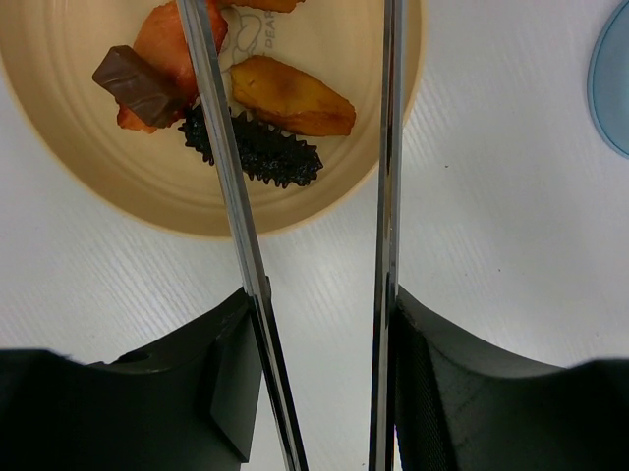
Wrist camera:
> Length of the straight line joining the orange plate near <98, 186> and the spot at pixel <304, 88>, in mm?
~115 mm
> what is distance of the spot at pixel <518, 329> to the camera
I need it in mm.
~262 mm
